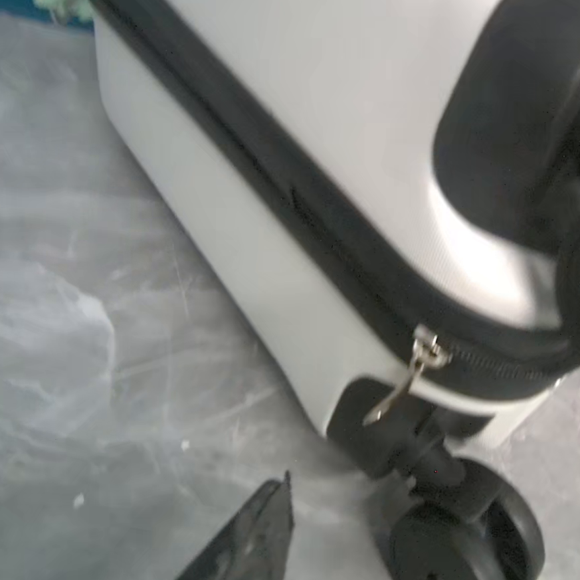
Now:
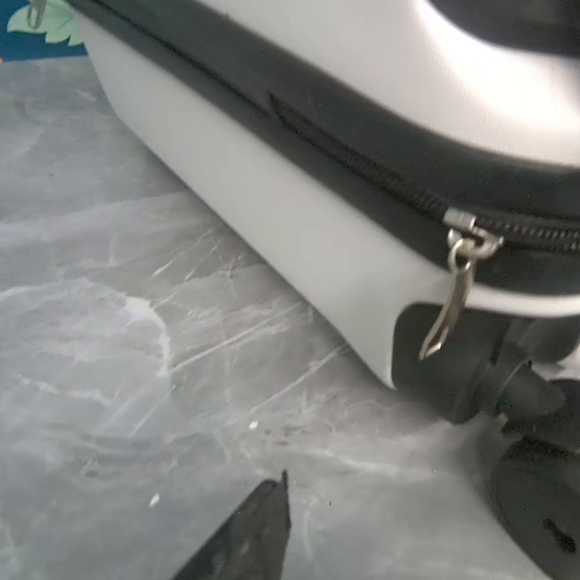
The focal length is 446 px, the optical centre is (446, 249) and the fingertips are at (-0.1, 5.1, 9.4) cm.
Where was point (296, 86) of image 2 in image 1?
[320, 193]
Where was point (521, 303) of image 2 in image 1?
[447, 397]
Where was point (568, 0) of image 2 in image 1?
[529, 217]
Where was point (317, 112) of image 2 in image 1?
[333, 221]
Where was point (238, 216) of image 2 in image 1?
[212, 247]
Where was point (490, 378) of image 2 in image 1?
[410, 446]
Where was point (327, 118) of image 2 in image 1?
[340, 229]
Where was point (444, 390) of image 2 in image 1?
[370, 450]
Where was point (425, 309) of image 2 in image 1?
[375, 384]
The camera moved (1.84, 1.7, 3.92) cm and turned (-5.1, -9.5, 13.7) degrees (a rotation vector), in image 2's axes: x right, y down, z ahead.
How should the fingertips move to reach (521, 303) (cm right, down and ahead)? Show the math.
Same point in image 1: (447, 397)
Lens distortion: small, but non-square pixels can throw off triangulation
Depth ≈ 11.8 cm
Right of the camera = (x - centre x) * depth / focal length = (521 - 446) * 11.8 / 446 = 2.0 cm
Down from the camera = (y - centre y) * depth / focal length = (303 - 249) * 11.8 / 446 = 1.4 cm
Offset = (right, down, depth) - fingertips = (2.0, 1.4, 11.8) - (-0.1, 5.1, 9.4) = (2.1, -3.7, 2.4) cm
Between the fingers? no
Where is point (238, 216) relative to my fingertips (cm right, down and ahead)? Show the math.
Same point in image 1: (212, 247)
Lens distortion: small
Corrected for the turn = (212, 247) rotated by (5.1, 9.5, -13.7) degrees = (300, 252)
Disparity in x = 300 - 238 = 62 px
Pixels from centre = 300 - 446 = -146 px
Depth = (focal length * move right - pixels from centre * move ahead) / disparity = (446 * 1.84 - (-146) * 3.92) / 62 = (820.64 - (-572.32)) / 62 = 1392.96 / 62 = 22.5 cm
Right of the camera ≈ -10.4 cm
Down from the camera ≈ -1.5 cm
Offset = (right, down, depth) - fingertips = (-10.4, -1.5, 22.5) - (-0.1, 5.1, 9.4) = (-10.3, -6.6, 13.1) cm
Between the fingers? no
